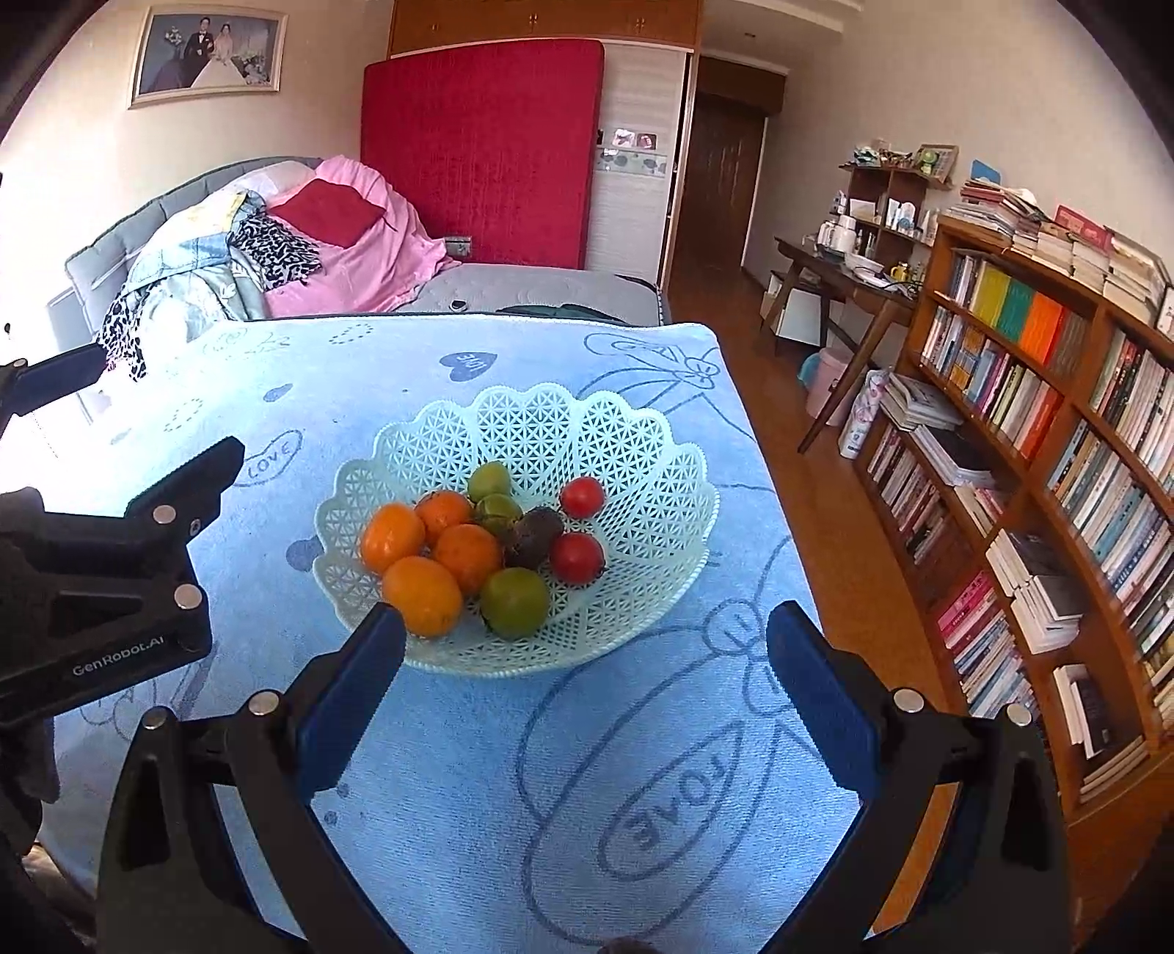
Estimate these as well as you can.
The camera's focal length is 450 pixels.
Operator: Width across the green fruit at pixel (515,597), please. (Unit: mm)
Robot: Just about 34 mm.
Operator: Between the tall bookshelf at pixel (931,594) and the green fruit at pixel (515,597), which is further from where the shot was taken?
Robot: The tall bookshelf, it's more distant.
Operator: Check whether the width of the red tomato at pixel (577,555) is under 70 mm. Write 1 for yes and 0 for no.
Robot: 1
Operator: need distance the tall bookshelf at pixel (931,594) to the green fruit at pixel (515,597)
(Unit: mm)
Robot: 1502 mm or so.
